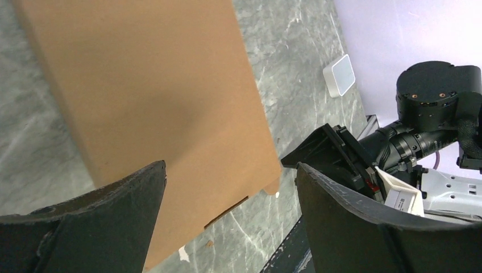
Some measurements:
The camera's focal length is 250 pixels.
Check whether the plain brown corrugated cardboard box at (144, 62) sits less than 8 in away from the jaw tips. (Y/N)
Y
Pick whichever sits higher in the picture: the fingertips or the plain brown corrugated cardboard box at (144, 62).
the plain brown corrugated cardboard box at (144, 62)
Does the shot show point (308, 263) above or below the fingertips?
below
